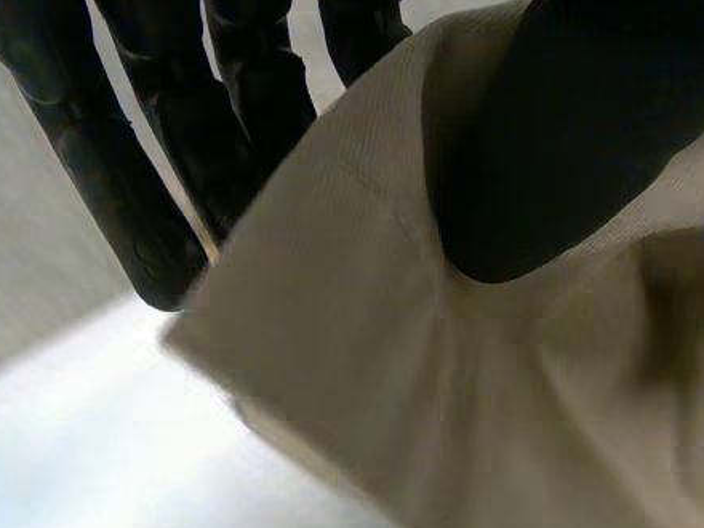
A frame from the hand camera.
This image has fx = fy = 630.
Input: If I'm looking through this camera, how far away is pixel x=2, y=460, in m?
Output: 0.38
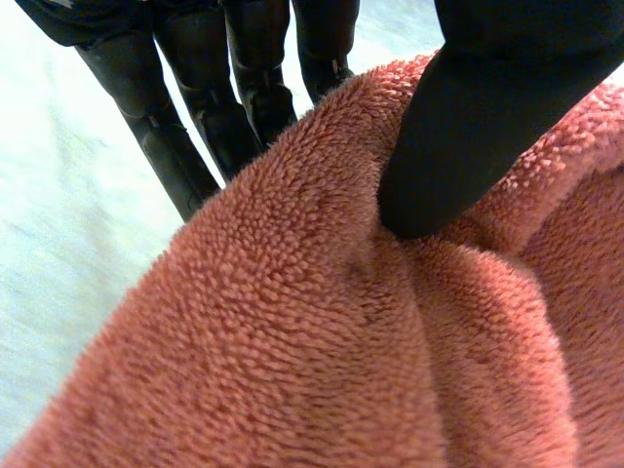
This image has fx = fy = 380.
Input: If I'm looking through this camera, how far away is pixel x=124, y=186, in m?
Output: 0.61
